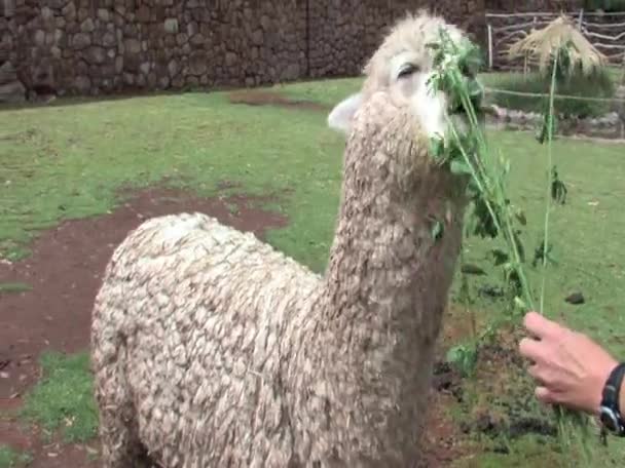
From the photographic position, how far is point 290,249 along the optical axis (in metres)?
6.02

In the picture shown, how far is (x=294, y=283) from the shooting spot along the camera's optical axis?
2.58 meters

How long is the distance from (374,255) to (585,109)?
442 inches

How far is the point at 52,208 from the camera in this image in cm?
657

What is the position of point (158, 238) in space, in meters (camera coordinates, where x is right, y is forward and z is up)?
(-0.47, 3.02, -0.01)

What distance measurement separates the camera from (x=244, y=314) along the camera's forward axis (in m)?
2.56

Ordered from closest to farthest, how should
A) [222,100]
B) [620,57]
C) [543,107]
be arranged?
[543,107]
[222,100]
[620,57]

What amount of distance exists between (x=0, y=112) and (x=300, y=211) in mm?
4785

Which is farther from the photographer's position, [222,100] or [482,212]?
[222,100]

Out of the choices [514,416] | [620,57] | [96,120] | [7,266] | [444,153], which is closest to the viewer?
[444,153]

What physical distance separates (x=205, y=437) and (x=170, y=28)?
1178 centimetres

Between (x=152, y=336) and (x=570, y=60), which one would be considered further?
(x=152, y=336)

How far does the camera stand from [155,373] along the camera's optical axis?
2.75 meters

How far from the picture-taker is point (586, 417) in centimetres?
196

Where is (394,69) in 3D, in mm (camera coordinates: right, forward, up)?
(172, 2098, 348)

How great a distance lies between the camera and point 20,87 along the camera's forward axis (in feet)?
38.0

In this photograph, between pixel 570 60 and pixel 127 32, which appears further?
pixel 127 32

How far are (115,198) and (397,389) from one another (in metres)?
5.05

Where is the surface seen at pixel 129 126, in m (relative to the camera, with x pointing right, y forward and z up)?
(-1.74, 9.40, 1.02)

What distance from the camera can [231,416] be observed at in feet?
8.11

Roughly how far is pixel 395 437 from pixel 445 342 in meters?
2.56

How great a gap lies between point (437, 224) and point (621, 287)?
13.8ft

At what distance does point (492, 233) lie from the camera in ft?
6.77
